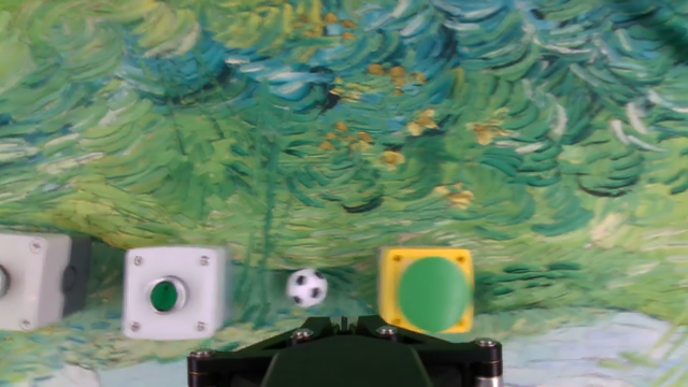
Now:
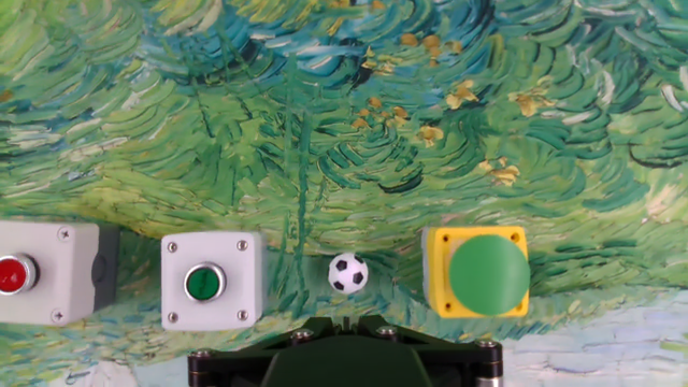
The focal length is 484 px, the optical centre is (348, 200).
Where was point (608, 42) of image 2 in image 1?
[563, 78]
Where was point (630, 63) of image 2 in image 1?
[583, 98]
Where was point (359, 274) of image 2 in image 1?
[317, 289]
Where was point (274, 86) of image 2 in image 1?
[246, 108]
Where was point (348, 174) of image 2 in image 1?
[314, 194]
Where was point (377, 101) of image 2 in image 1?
[344, 126]
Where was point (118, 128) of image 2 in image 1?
[95, 143]
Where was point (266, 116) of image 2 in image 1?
[237, 136]
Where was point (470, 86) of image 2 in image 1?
[431, 115]
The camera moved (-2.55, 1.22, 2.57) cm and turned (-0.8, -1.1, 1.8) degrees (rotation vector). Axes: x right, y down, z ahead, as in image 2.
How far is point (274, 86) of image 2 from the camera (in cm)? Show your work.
In image 1: (246, 108)
Lens distortion: small
With the camera's turn undone = (246, 108) rotated by (0.8, 1.1, -1.8) degrees = (252, 104)
Disparity in x = 252 - 274 = -22 px
Pixels from centre = 252 - 348 = -96 px
Depth = (focal length × move right - pixels from centre × move ahead) / disparity = (484 × (-2.55) - (-96) × 2.57) / (-22) = (-1234.2 - (-246.72)) / (-22) = -987.48 / (-22) = 44.9 cm
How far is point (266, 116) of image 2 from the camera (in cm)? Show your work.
In image 1: (237, 136)
Lens distortion: small
With the camera's turn undone = (237, 136) rotated by (0.8, 1.1, -1.8) degrees = (244, 133)
Disparity in x = 244 - 266 = -22 px
Pixels from centre = 244 - 348 = -104 px
Depth = (focal length × move right - pixels from centre × move ahead) / disparity = (484 × (-2.55) - (-104) × 2.57) / (-22) = (-1234.2 - (-267.28)) / (-22) = -966.92 / (-22) = 44.0 cm
